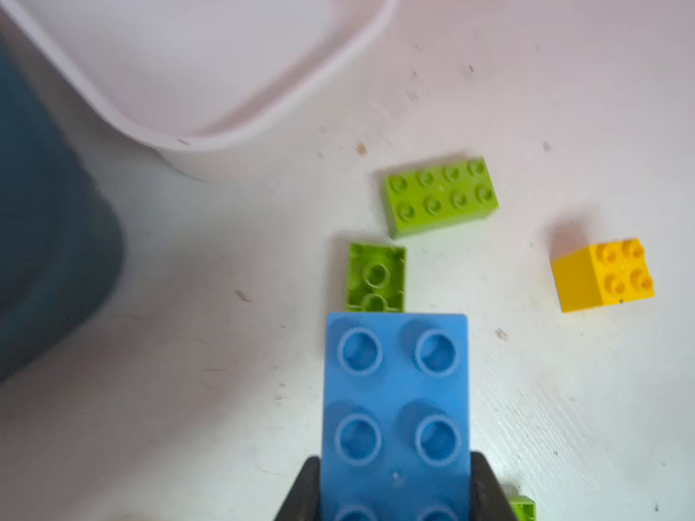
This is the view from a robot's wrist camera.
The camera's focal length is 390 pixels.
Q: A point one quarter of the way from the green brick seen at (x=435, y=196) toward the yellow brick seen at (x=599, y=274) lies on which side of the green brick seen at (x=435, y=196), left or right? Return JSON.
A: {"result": "right"}
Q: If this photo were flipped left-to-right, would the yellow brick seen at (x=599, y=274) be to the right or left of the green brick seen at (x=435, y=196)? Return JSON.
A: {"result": "left"}
